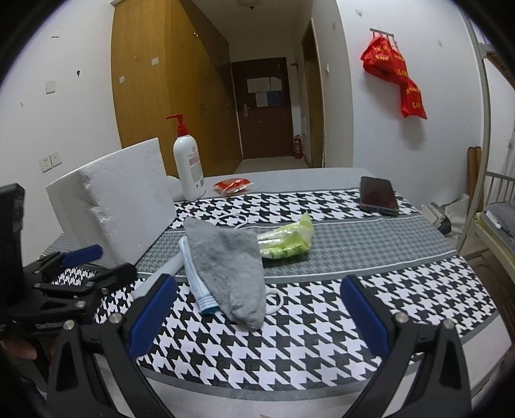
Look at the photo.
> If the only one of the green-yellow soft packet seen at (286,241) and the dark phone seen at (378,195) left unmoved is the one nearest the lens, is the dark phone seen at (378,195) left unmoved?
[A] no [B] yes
A
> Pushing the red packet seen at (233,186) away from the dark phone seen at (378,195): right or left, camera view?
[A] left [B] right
A
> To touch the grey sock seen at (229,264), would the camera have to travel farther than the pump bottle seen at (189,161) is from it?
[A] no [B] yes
A
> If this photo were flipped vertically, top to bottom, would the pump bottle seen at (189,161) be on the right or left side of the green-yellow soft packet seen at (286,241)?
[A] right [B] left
B
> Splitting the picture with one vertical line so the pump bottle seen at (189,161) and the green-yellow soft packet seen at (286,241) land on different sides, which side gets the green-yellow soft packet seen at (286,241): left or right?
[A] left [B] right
B
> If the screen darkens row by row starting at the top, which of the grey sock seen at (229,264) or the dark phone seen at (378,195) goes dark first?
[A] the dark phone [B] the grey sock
A
